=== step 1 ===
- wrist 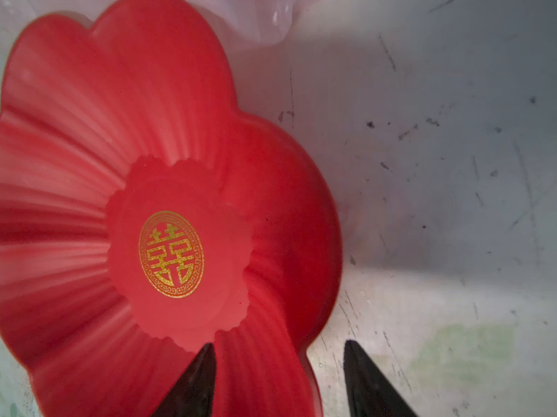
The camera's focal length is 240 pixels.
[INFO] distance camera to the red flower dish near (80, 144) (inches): 6.2
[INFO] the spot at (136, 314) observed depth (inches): 6.8
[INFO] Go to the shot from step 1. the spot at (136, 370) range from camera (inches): 6.3
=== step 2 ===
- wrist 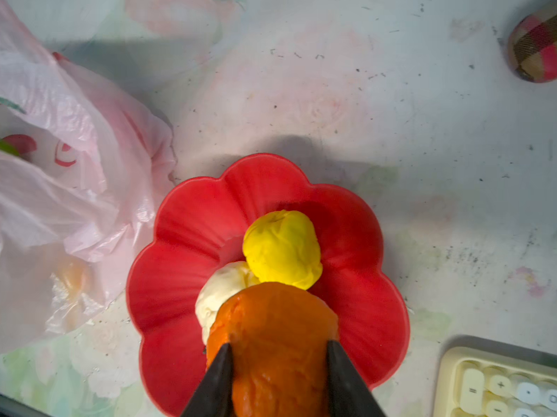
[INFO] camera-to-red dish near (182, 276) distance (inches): 10.1
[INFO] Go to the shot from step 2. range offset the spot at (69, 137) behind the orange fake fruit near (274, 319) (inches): 5.1
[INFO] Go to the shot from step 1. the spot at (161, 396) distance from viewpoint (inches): 6.0
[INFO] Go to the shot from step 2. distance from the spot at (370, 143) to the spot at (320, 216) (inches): 3.7
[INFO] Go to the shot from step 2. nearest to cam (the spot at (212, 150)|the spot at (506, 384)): spot at (506, 384)
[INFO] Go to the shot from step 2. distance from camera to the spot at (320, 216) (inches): 8.9
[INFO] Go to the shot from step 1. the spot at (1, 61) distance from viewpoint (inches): 9.0
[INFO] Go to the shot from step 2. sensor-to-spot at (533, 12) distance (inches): 9.3
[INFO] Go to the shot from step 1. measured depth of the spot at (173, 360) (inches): 6.3
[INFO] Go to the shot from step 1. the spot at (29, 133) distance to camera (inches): 6.1
